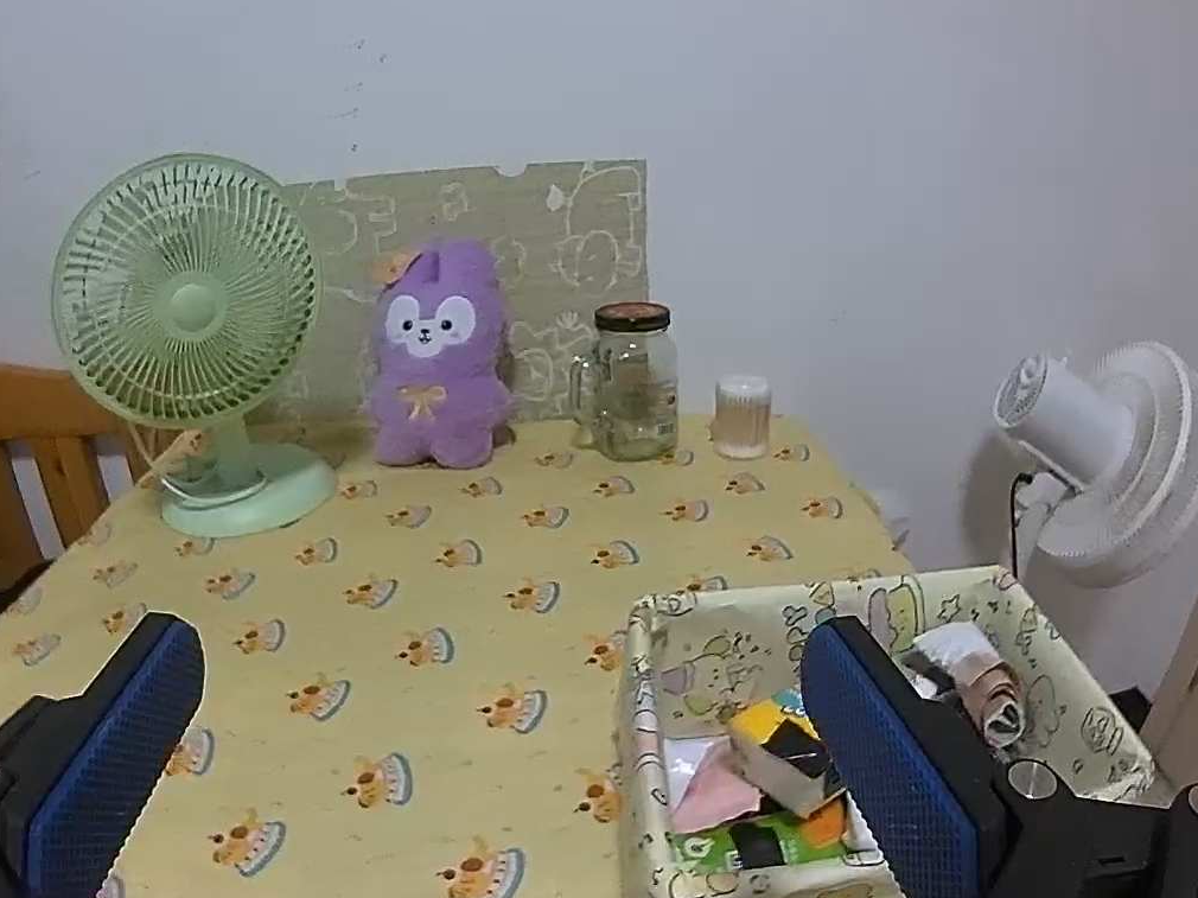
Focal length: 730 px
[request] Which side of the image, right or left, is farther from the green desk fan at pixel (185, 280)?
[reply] right
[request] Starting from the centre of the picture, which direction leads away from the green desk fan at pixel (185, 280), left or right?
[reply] right
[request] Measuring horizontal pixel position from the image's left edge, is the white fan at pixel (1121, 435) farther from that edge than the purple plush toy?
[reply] yes
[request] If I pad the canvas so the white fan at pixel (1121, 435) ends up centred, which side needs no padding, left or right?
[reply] left
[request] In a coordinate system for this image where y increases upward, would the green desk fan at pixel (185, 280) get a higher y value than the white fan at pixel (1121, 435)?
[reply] yes
